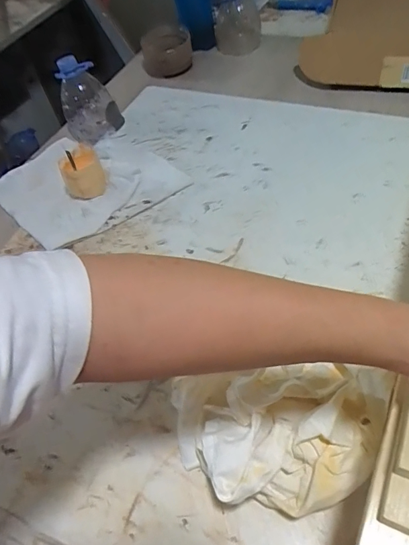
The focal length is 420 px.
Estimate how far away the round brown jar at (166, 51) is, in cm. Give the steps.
Edge pixels: (166, 24), (166, 78)
Physical size ≈ 11.3 cm
Size in the image = 78 − 24 = 54 px
Distance = focal length × physical size / size in the image = 420 × 11.3 / 54 = 87.9 cm
